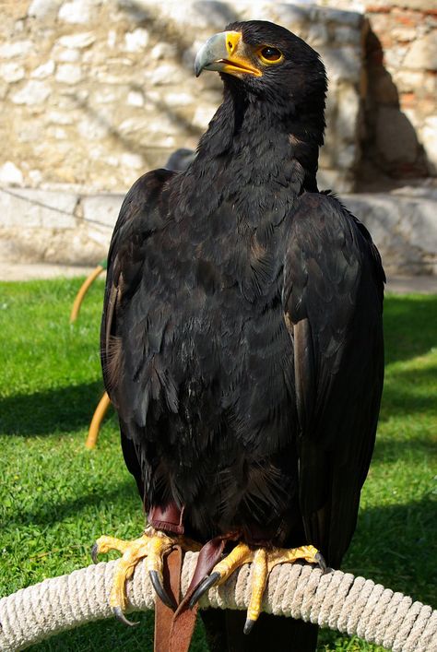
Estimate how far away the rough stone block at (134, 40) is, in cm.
960.9
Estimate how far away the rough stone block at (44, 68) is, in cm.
966.4
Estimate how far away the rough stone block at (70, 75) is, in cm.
965.6
